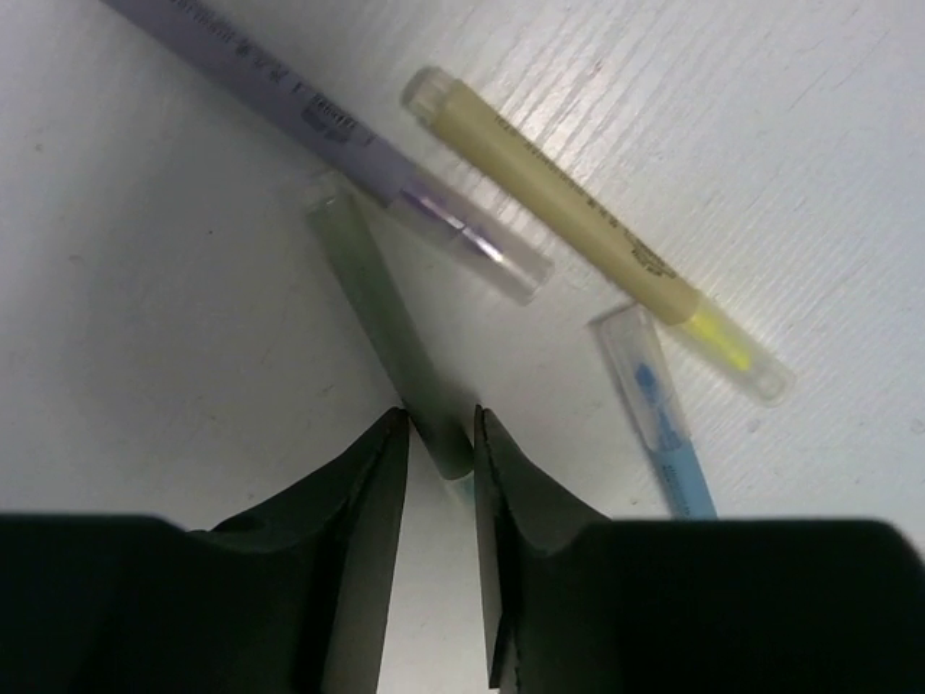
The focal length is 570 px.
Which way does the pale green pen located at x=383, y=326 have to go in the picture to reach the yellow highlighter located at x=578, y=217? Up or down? up
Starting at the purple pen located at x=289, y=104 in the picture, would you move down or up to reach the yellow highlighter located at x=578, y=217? down
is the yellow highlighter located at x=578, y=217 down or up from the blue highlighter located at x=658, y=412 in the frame up
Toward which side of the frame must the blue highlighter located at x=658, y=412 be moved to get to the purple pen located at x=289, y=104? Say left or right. left
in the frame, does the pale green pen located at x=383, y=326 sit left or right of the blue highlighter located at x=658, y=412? left
